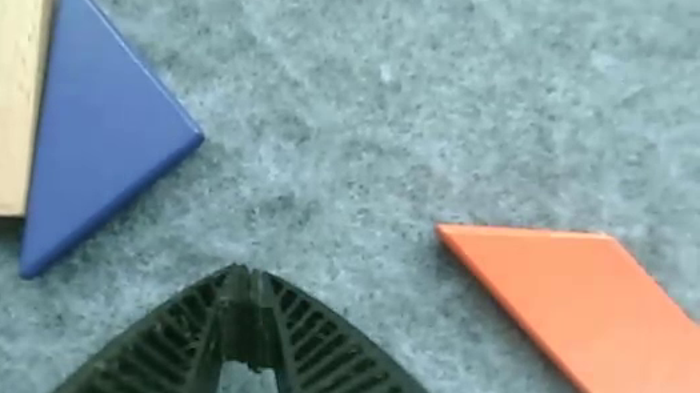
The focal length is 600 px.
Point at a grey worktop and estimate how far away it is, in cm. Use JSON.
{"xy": [407, 9], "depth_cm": 14.1}
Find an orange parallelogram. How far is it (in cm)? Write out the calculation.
Position in the image: (587, 309)
Edge pixels: (540, 348), (632, 257)
Size in the image = √((632 - 540)² + (348 - 257)²) = 129 px
True size ≈ 2.7 cm
Depth = focal length × true size / size in the image = 600 × 2.7 / 129 = 12.6 cm
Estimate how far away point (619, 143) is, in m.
0.138
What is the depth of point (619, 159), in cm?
13.7
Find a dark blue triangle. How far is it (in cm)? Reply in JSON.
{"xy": [94, 129], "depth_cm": 12.6}
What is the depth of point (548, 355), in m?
0.124
